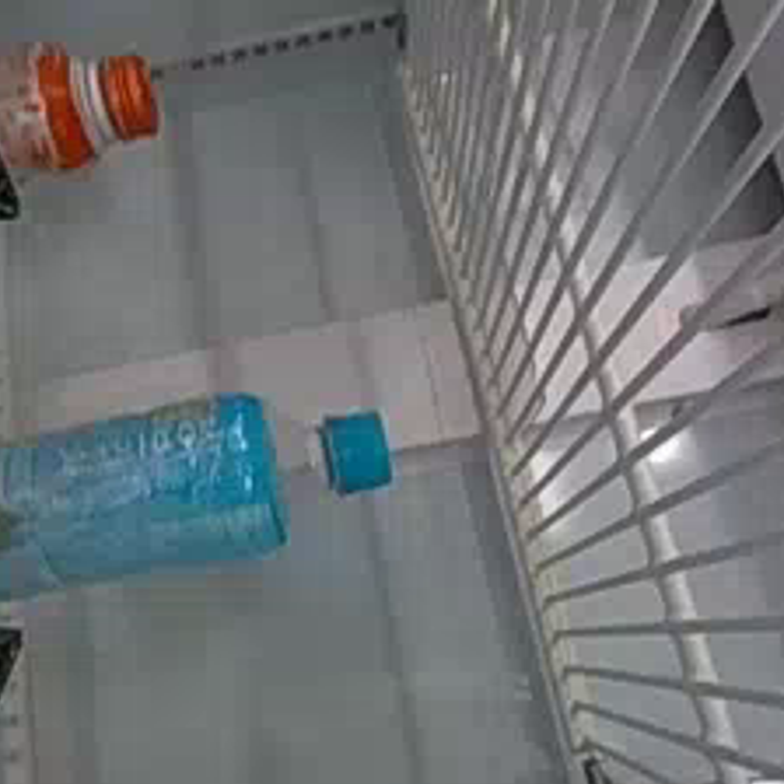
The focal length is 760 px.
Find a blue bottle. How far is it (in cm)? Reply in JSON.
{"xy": [131, 498], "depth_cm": 27.8}
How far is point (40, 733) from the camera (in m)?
0.42
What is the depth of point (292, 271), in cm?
48.2
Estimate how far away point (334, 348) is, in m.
0.45
